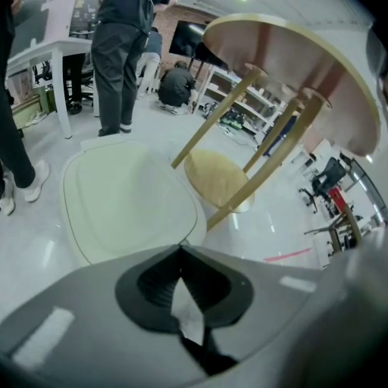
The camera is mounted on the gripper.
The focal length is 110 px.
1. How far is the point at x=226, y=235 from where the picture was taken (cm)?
approximately 68.4 cm
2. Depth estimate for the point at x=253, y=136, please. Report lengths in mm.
approximately 2915 mm
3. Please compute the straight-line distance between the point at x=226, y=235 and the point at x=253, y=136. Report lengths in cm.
approximately 328.2 cm
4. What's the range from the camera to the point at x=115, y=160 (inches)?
approximately 7.2 in
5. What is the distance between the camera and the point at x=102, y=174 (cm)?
approximately 16.1 cm
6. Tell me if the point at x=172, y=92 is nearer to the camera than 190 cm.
yes
